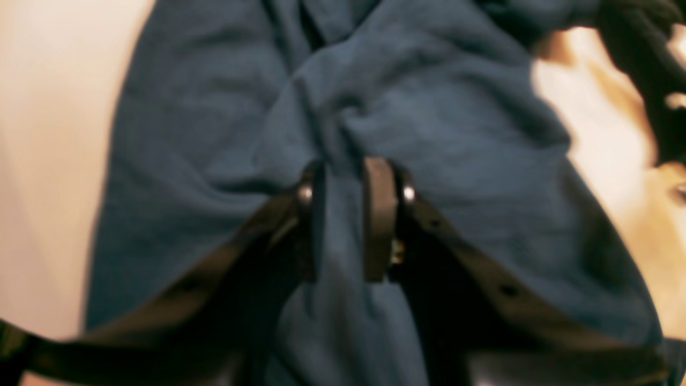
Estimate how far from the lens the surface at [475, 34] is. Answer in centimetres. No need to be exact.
20cm
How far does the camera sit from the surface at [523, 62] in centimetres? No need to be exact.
20cm
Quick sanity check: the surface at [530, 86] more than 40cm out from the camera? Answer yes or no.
no
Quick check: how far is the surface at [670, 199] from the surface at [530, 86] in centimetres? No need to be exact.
13cm
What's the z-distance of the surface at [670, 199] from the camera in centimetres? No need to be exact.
21cm
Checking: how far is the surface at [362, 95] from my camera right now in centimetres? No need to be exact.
19cm
